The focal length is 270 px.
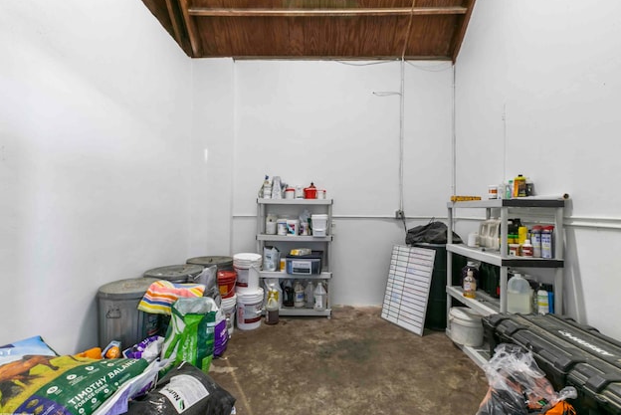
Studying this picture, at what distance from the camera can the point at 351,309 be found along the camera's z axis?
312 cm

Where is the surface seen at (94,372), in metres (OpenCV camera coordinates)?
(-0.84, 0.64, 1.06)

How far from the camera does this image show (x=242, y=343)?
7.57 feet

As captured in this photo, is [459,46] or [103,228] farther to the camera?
[459,46]

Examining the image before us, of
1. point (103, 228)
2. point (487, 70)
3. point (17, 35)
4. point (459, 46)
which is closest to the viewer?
point (17, 35)

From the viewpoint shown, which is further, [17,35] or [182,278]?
[182,278]

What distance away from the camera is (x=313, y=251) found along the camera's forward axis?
311cm

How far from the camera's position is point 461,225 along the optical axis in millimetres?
3018

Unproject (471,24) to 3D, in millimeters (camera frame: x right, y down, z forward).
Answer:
(1676, -1912, 2840)

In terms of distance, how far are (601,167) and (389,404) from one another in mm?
1806

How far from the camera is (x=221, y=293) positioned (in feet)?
8.13

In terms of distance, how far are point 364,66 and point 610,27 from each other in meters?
2.12

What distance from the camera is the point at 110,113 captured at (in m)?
2.01

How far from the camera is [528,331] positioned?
4.63ft

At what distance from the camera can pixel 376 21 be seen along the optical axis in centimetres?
299

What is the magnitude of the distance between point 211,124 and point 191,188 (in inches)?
31.0

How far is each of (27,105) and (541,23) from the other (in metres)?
3.29

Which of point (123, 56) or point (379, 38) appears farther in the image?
point (379, 38)

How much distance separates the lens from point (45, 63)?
1.55 meters

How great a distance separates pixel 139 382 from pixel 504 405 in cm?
148

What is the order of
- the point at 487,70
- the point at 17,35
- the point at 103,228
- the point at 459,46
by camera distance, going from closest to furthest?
the point at 17,35 → the point at 103,228 → the point at 487,70 → the point at 459,46

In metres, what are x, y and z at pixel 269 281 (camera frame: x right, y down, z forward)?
(-0.43, 0.77, 2.87)

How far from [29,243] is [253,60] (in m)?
2.78
